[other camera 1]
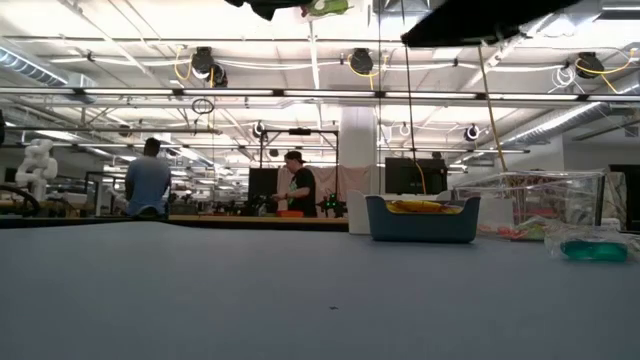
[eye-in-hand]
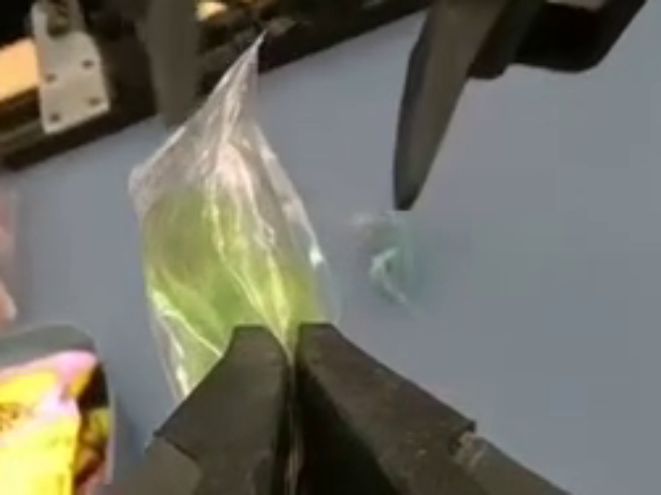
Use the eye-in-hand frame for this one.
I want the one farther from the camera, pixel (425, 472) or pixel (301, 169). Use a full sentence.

Of pixel (425, 472) and pixel (301, 169), the more remote from the camera is pixel (301, 169).

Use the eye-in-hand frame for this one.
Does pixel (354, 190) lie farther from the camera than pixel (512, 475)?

yes

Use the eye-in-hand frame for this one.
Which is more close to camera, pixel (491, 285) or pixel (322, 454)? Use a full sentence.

Weighing pixel (491, 285) against pixel (322, 454) for camera distance, the nearer is pixel (322, 454).

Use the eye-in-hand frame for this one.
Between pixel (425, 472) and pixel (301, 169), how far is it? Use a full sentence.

The direct distance between pixel (301, 169) and pixel (425, 472) works out to 46.3 centimetres.

